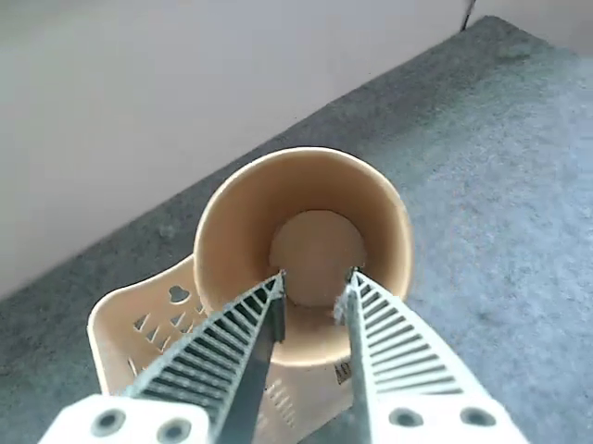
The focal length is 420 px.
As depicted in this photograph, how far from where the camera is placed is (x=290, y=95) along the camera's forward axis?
494 mm

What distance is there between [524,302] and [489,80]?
314 mm

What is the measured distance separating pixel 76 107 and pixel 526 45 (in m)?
0.56

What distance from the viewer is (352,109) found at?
20.93 inches

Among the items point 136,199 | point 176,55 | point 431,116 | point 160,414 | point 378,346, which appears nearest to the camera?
point 160,414

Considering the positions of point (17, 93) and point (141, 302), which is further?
point (17, 93)

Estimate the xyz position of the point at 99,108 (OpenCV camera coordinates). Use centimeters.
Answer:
(-17.4, -9.9, 37.1)

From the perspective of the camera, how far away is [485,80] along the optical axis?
53.0 cm

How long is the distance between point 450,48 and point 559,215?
30.6 centimetres

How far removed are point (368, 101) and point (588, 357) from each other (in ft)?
1.20

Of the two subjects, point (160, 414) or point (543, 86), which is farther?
point (543, 86)

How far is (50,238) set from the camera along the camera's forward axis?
1.357 feet

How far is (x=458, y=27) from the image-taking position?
0.61 m

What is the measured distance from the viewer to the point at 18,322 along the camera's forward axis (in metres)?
0.40

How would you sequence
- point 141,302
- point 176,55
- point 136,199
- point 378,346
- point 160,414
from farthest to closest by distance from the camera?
point 136,199 → point 176,55 → point 141,302 → point 378,346 → point 160,414

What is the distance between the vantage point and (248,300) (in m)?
0.12

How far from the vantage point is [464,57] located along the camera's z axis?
567mm

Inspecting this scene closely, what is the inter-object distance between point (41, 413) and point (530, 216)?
0.46 m

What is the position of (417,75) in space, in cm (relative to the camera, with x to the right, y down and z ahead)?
(16.1, -19.3, 55.8)

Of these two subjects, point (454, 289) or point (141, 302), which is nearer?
point (141, 302)

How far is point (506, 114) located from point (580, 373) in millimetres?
300

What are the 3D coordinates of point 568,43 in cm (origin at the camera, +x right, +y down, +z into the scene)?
(43.8, -28.5, 67.2)

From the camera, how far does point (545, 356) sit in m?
0.32
